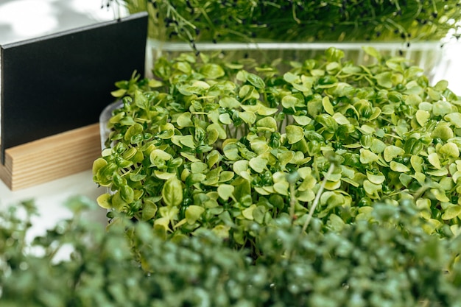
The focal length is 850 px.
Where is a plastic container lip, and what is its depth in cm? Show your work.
Position in the image: (291, 46)
Endpoints: (150, 46), (442, 46)
Apparent size = 442 - 150 = 292 px
Physical size ≈ 18.3 cm
Depth = focal length · physical size / apparent size = 850 · 18.3 / 292 = 53.3 cm
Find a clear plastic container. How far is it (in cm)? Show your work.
Position in the image: (309, 50)
Endpoints: (148, 48), (444, 54)
Apparent size = √((444 - 148)² + (54 - 48)²) = 296 px
Physical size ≈ 18.9 cm
Depth = focal length · physical size / apparent size = 850 · 18.9 / 296 = 54.3 cm
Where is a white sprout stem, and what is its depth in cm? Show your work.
Position in the image: (318, 197)
Endpoints: (303, 231), (333, 163)
Apparent size = √((333 - 303)² + (231 - 163)²) = 74 px
Physical size ≈ 3.0 cm
Depth = focal length · physical size / apparent size = 850 · 3.0 / 74 = 34.5 cm
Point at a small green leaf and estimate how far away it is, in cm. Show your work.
Position in the image: (172, 192)
Endpoints: (171, 206), (173, 177)
Apparent size = √((173 - 171)² + (206 - 177)²) = 29 px
Physical size ≈ 1.3 cm
Depth = focal length · physical size / apparent size = 850 · 1.3 / 29 = 38.1 cm
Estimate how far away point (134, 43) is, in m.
0.484
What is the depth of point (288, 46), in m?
0.533
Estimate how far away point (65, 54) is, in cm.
45.9
